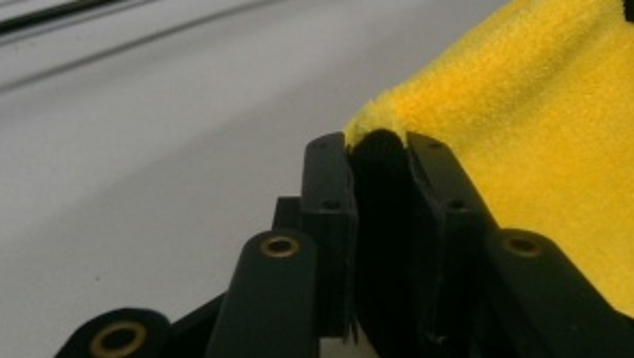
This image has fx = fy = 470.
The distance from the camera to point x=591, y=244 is 144 millimetres.
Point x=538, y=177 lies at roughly 137 millimetres from the camera.
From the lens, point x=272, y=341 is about 53 millimetres away.
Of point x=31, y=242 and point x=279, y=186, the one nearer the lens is point x=31, y=242.
